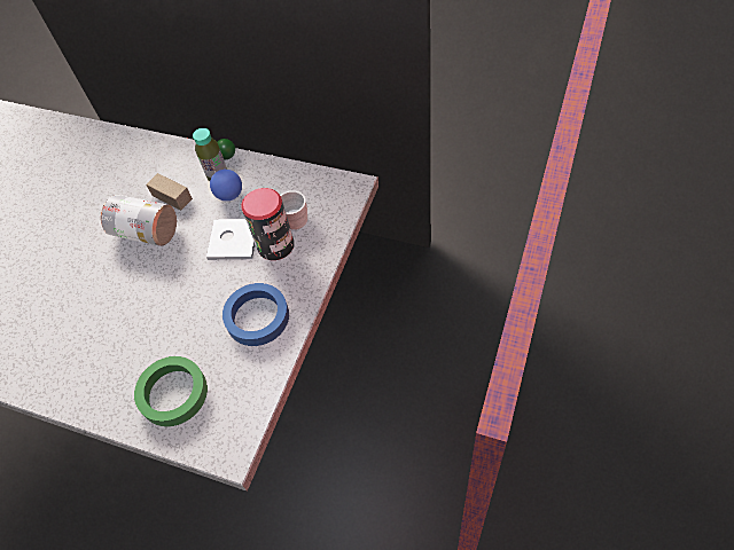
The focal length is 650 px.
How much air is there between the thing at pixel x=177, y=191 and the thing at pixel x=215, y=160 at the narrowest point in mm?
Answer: 49 mm
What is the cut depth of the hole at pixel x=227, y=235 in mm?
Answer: 7 mm
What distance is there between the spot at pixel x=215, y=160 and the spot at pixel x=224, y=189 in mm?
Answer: 67 mm
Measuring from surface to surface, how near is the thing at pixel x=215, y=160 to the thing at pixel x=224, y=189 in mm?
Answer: 13 mm
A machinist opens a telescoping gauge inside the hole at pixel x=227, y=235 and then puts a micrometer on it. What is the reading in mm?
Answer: 25 mm
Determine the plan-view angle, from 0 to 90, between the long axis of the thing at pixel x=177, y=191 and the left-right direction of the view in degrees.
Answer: 33 deg
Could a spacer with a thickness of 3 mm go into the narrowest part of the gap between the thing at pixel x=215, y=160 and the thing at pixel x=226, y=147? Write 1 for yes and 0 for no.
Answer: 1
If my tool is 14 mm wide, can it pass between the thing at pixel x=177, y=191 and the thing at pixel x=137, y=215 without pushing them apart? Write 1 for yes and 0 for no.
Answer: 1
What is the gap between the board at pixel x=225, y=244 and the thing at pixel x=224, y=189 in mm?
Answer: 37 mm
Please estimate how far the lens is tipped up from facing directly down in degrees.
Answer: 34 deg
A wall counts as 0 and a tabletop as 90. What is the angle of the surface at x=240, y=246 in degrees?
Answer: 90 deg
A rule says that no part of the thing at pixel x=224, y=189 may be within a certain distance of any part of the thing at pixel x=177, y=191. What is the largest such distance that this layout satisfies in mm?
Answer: 42 mm
